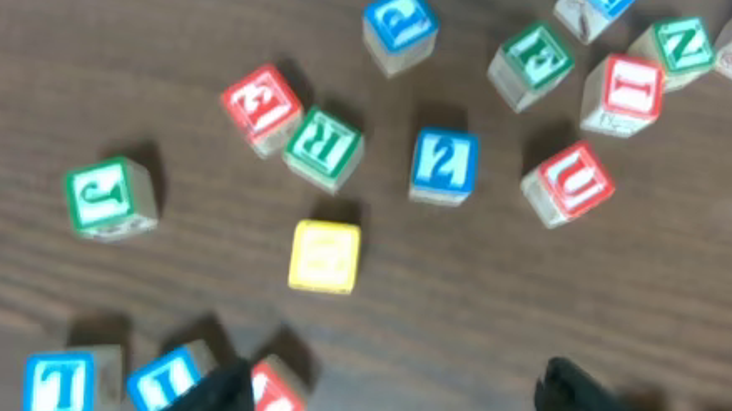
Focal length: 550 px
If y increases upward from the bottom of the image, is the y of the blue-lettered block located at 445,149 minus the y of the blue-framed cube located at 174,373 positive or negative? Positive.
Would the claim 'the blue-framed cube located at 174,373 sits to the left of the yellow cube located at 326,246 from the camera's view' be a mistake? No.
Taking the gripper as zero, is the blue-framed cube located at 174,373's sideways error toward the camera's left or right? Left.
